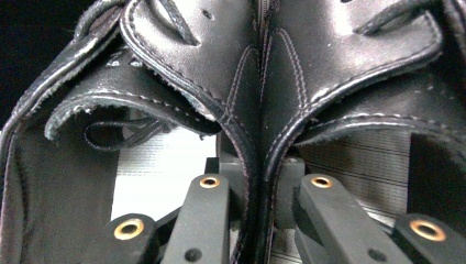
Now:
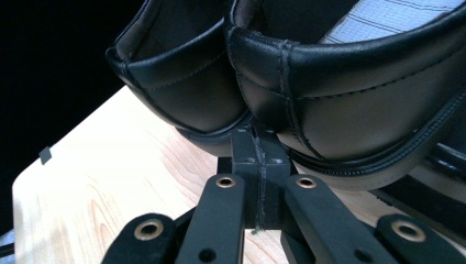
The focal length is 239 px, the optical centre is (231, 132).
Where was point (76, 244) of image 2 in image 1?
out of view
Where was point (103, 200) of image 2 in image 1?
hidden
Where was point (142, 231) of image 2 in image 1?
on the gripper
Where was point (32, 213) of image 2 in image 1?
out of view
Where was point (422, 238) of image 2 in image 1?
on the gripper
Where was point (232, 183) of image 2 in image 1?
on the gripper
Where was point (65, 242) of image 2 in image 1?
out of view
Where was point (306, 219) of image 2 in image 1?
on the gripper
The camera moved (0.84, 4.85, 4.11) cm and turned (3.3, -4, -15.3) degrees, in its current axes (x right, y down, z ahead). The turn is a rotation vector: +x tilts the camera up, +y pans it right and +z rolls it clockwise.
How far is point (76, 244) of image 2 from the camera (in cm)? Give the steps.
Match in image 1: out of view, so can't triangulate
Depth ≈ 30.5 cm
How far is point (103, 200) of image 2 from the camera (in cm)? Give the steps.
Match in image 1: hidden, so can't triangulate
Depth ≈ 33.2 cm
